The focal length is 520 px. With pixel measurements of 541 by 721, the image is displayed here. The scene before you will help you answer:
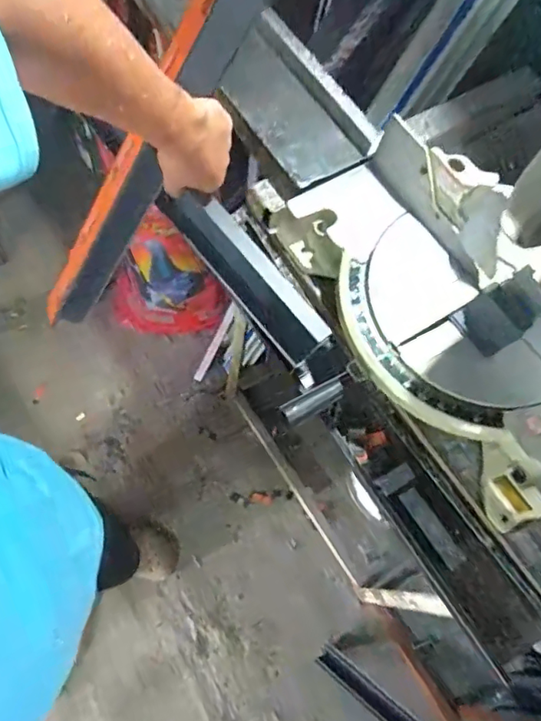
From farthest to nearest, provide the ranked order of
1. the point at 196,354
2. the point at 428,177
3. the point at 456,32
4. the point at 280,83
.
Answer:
the point at 196,354 → the point at 456,32 → the point at 280,83 → the point at 428,177

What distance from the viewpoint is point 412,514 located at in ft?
1.98

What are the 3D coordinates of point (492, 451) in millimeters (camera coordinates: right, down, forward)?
(246, 103, 603)

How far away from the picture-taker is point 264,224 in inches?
28.01

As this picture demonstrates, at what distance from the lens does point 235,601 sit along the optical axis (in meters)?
1.30

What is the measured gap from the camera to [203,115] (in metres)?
0.48

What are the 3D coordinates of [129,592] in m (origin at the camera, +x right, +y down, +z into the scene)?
(-0.356, 0.579, 1.272)

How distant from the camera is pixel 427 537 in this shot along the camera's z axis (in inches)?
23.57

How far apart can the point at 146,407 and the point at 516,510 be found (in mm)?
1047

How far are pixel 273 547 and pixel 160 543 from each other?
11.52 inches

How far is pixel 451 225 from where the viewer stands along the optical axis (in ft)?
2.09

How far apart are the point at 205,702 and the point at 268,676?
0.16m

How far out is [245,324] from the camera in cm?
138.7

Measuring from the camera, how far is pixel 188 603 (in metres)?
1.28

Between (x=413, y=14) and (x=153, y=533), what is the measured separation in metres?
1.24

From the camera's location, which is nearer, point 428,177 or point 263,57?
point 428,177

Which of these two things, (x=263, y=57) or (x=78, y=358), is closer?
(x=263, y=57)

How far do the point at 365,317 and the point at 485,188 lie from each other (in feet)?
0.60

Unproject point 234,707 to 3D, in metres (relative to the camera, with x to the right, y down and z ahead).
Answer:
(-0.088, 0.818, 1.212)

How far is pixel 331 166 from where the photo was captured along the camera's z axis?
696 millimetres

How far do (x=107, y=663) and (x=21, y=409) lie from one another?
0.69 m

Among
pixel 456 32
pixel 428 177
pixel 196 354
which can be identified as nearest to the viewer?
pixel 428 177

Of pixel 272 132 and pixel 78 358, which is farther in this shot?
pixel 78 358
